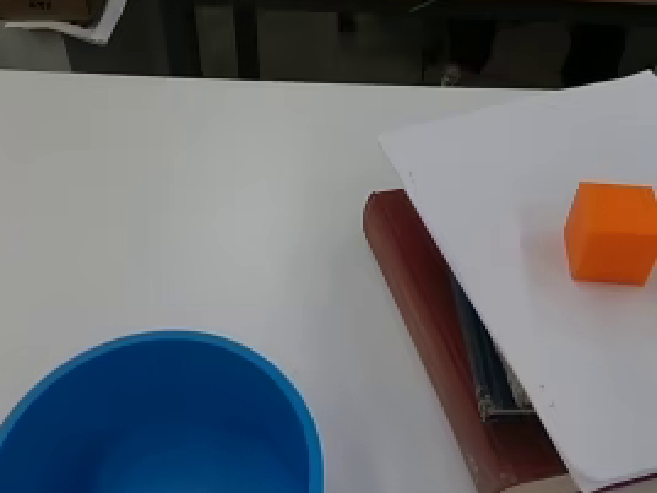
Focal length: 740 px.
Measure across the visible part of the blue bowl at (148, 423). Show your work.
Real size ≈ 15.5 cm
Opposite edges: (8, 416), (310, 416)
Apparent size = 310 - 8 = 302 px
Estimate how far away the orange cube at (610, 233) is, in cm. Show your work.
Real size ≈ 5.6 cm
Opposite edges: (608, 282), (613, 184)
Apparent size = √((613 - 608)² + (282 - 184)²) = 98 px
Distance from the camera = focal length · real size / apparent size = 740 · 5.6 / 98 = 42.3 cm
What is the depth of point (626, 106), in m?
0.54
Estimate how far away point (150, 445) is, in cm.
46.3
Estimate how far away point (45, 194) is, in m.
0.66
